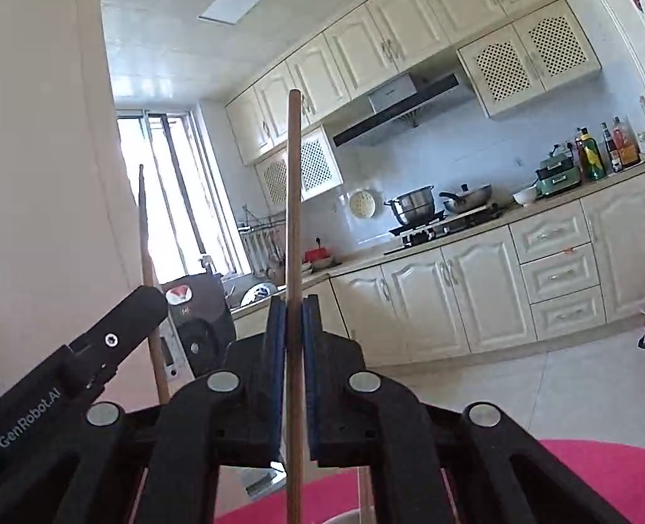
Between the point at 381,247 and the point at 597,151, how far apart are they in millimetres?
1583

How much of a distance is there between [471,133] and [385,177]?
2.304 feet

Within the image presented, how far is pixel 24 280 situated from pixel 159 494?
1.562 feet

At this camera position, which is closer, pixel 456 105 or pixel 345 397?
pixel 345 397

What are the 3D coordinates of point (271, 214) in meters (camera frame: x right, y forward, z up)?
(-0.405, 3.079, 0.383)

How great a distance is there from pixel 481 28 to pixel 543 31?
14.26 inches

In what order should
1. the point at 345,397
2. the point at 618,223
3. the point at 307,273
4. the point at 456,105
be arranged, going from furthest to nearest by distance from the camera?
the point at 307,273 > the point at 456,105 > the point at 618,223 > the point at 345,397

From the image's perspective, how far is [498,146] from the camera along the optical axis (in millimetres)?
2128

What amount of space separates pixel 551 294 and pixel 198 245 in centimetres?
228.0

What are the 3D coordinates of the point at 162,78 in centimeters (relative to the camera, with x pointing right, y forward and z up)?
(-106.4, 222.7, 121.2)

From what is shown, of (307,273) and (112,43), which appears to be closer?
(112,43)

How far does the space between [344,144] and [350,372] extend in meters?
2.482

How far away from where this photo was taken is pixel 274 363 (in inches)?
3.68

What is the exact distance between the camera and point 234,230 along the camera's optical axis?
2.786 metres

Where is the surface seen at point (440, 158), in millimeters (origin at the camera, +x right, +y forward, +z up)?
(776, 2376, 649)

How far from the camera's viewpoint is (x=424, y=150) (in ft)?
7.981

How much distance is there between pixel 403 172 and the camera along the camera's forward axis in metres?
2.569

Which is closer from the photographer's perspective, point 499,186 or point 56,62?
point 56,62

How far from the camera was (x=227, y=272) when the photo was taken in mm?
2791

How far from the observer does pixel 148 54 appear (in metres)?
1.891

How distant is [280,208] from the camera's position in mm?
3024

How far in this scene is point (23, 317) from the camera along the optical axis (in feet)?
1.224

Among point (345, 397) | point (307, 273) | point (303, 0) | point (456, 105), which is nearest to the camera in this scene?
point (345, 397)
